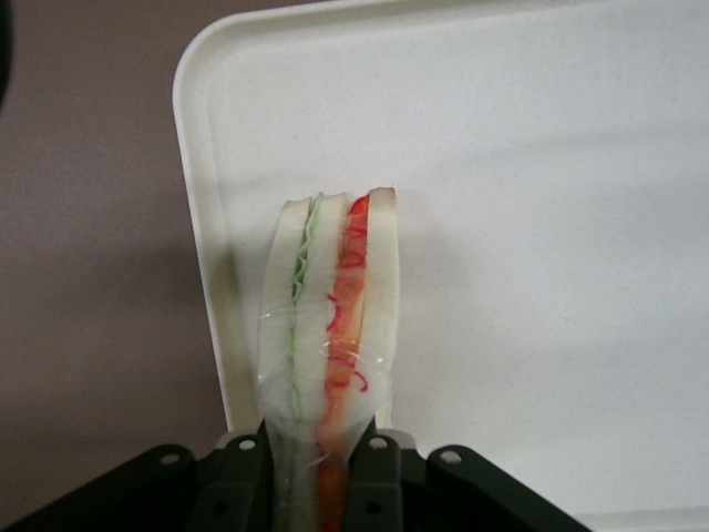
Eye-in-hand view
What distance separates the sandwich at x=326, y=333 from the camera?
Roughly 5.4 inches
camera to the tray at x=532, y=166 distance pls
Roughly 7.5 inches
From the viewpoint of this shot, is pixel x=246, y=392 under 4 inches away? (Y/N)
N
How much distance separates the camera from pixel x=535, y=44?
Roughly 7.2 inches
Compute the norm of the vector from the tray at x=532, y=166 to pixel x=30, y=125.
Roughly 9.1 inches
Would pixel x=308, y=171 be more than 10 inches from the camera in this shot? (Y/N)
N
